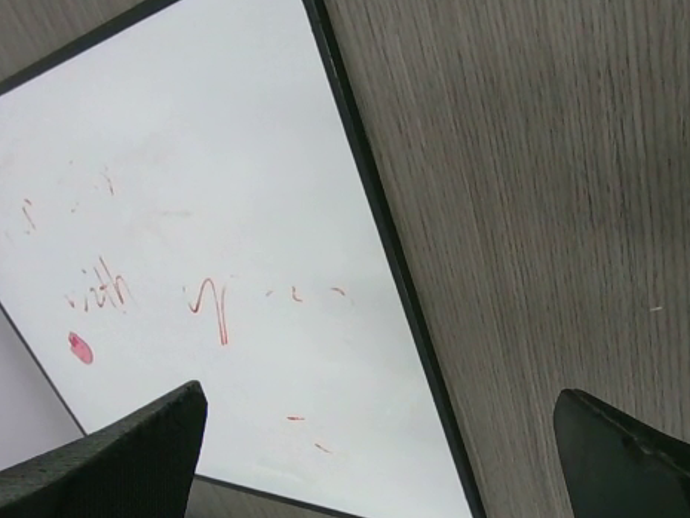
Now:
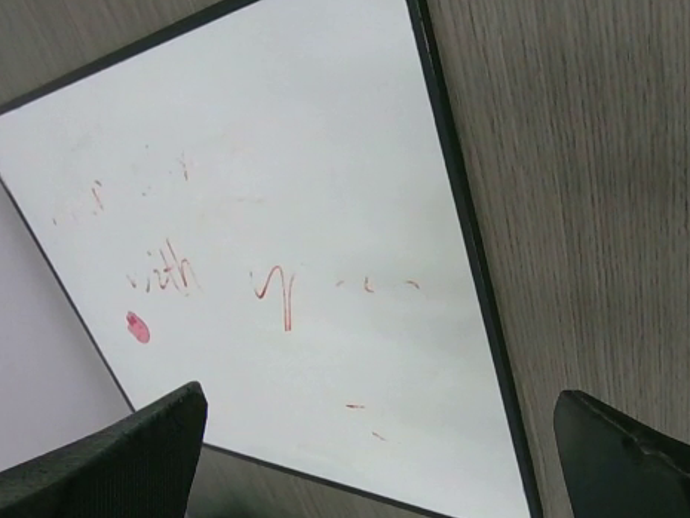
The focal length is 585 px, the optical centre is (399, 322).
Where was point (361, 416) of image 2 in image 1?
[303, 428]
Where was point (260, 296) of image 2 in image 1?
[194, 310]
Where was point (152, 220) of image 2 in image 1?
[83, 237]
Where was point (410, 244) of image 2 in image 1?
[332, 250]
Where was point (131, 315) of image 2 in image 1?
[72, 336]
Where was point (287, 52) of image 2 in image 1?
[196, 60]
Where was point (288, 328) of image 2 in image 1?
[225, 342]
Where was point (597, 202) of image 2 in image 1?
[505, 200]
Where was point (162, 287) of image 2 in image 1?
[100, 305]
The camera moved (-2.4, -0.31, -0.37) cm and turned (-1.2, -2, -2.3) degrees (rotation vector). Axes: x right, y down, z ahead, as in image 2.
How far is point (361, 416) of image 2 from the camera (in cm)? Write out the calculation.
Match in image 1: (303, 428)
Lens distortion: small
Without the rotation = (303, 428) rotated by (1.2, 2, 2.3) degrees = (320, 411)
Disparity in x = 320 - 361 = -41 px
Pixels from centre = 320 - 399 = -79 px
Depth = (focal length * move right - pixels from centre * move ahead) / disparity = (585 * (-2.4) - (-79) * (-0.37)) / (-41) = (-1404 - 29.23) / (-41) = -1433.23 / (-41) = 35.0 cm
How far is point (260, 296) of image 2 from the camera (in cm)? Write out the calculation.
Match in image 1: (194, 310)
Lens distortion: small
Without the rotation = (194, 310) rotated by (1.2, 2, 2.3) degrees = (217, 290)
Disparity in x = 217 - 260 = -43 px
Pixels from centre = 217 - 399 = -182 px
Depth = (focal length * move right - pixels from centre * move ahead) / disparity = (585 * (-2.4) - (-182) * (-0.37)) / (-43) = (-1404 - 67.34) / (-43) = -1471.34 / (-43) = 34.2 cm
